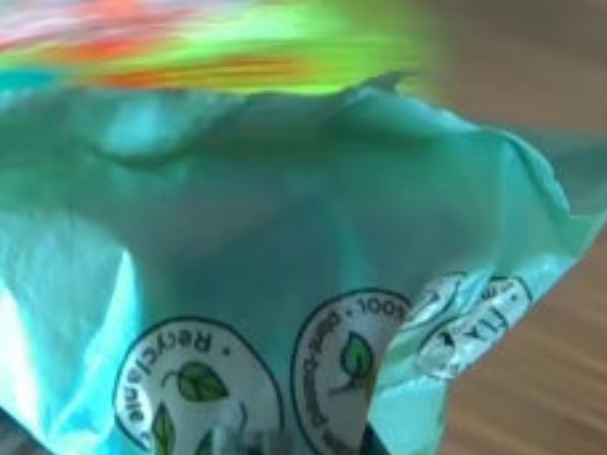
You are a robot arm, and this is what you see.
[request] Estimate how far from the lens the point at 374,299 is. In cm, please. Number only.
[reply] 7.2
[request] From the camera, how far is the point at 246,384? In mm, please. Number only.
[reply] 66
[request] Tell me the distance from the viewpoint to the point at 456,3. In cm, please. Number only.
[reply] 16.8
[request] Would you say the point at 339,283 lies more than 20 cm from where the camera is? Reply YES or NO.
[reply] NO
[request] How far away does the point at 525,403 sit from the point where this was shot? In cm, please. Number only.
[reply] 26.4
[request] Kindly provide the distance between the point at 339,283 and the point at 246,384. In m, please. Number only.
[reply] 0.012
